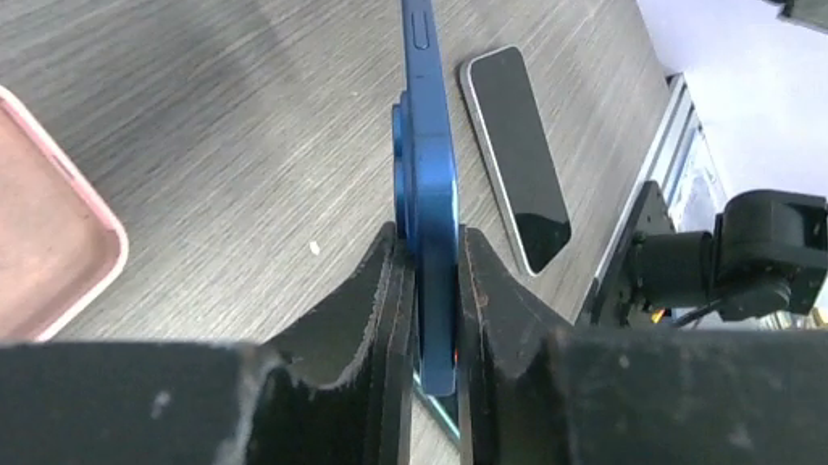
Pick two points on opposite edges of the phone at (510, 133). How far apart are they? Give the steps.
Actual size ≈ 14.4 cm
Opposite edges: (487, 54), (549, 261)
Size in the image = √((549 - 487)² + (261 - 54)²) = 216 px
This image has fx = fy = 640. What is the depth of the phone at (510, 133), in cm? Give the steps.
Depth = focal length × actual size / size in the image = 640 × 14.4 / 216 = 42.7 cm
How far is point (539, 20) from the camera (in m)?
0.49
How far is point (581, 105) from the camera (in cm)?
52.5
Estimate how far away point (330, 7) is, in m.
0.32
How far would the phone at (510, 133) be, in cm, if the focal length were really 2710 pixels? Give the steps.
Depth = focal length × actual size / size in the image = 2710 × 14.4 / 216 = 180.7 cm
